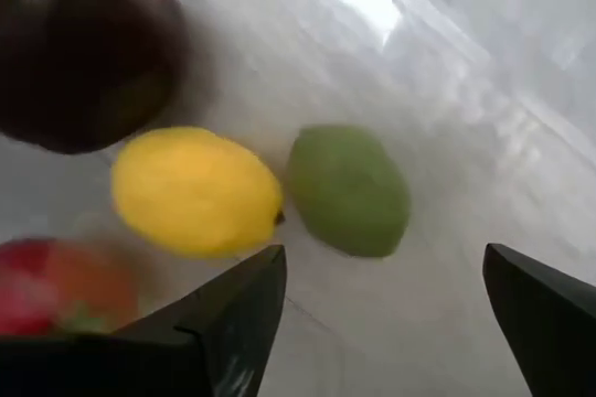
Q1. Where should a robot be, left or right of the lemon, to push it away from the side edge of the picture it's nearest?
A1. left

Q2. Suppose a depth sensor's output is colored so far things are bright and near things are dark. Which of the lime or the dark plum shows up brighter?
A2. the lime

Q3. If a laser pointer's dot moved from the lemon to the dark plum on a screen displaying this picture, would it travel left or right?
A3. left

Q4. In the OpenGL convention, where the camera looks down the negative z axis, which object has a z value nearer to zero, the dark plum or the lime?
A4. the dark plum

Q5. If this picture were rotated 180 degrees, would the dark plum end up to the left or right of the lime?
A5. right

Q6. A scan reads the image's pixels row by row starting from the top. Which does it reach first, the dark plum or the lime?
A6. the dark plum

